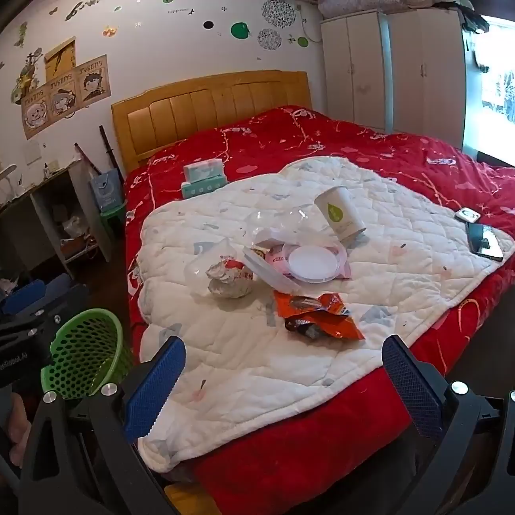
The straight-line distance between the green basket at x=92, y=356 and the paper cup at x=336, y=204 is 71.9 cm.
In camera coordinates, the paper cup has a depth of 38.5 cm.
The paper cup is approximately 5.2 cm in width.
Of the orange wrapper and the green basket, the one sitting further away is the green basket.
